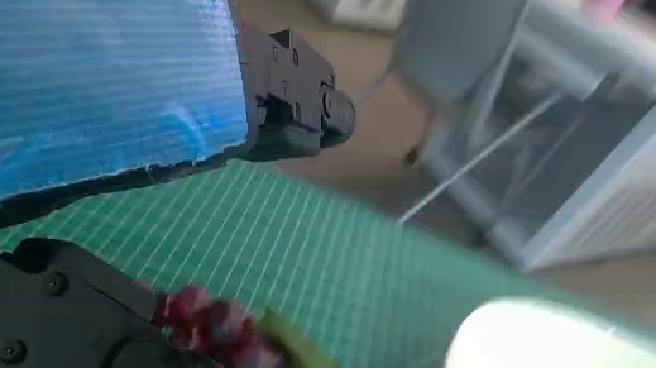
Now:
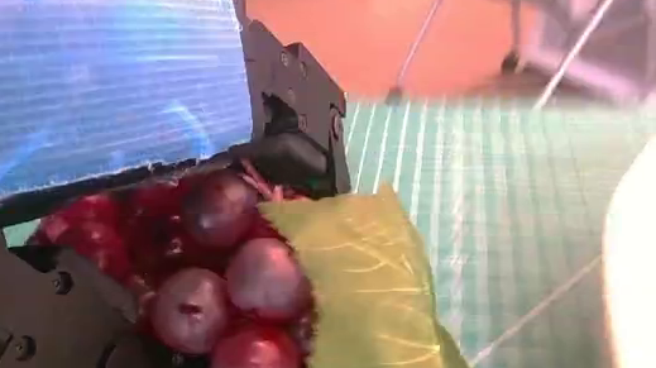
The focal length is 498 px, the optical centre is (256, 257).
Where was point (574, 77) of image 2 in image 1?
[454, 190]
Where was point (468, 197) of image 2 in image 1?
[369, 292]
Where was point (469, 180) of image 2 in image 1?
[372, 280]
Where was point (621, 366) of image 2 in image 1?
out of view
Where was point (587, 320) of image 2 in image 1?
out of view
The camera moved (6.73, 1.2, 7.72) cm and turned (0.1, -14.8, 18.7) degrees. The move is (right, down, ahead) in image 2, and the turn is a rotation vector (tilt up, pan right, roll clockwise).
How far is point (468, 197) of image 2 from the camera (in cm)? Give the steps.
In image 1: (369, 292)
Lens distortion: small
Corrected for the turn = (369, 292) rotated by (-0.1, 14.8, -18.7) degrees = (520, 232)
Disparity in x = 520 - 468 = 52 px
Pixels from centre = 520 - 256 = 264 px
Depth = (focal length · move right - pixels from centre · move ahead) / disparity = (498 · 6.73 - 264 · 7.72) / 52 = (3351.54 - 2038.08) / 52 = 1313.46 / 52 = 25.3 cm
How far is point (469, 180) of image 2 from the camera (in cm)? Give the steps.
In image 1: (372, 280)
Lens distortion: small
Corrected for the turn = (372, 280) rotated by (-0.1, 14.8, -18.7) degrees = (519, 219)
Disparity in x = 519 - 469 = 50 px
Pixels from centre = 519 - 256 = 263 px
Depth = (focal length · move right - pixels from centre · move ahead) / disparity = (498 · 6.73 - 263 · 7.72) / 50 = (3351.54 - 2030.36) / 50 = 1321.18 / 50 = 26.4 cm
